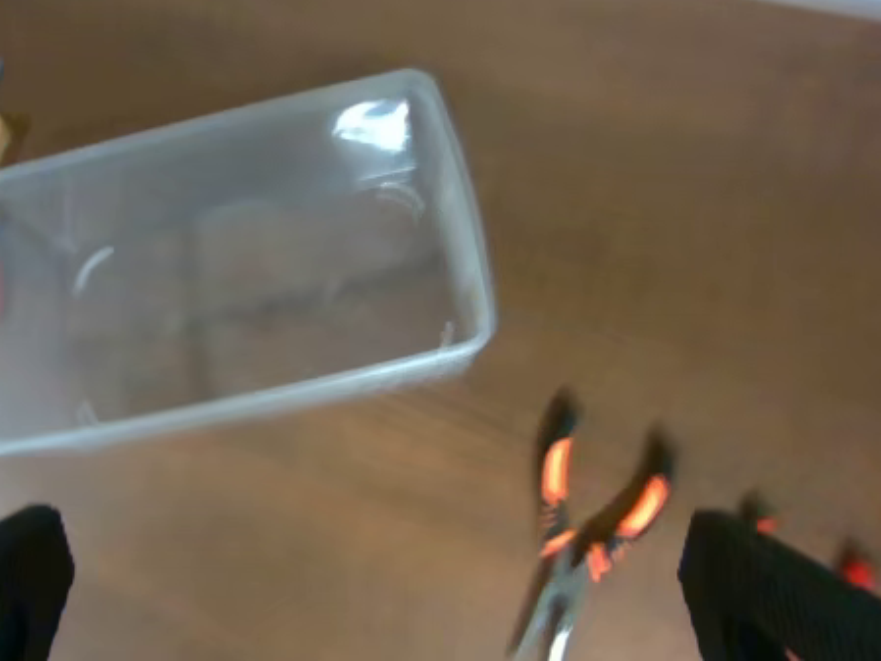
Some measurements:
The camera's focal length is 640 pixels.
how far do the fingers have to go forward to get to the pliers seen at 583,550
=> 22.3 cm
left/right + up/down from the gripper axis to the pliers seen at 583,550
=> Right 12.7 cm, down 22.9 cm
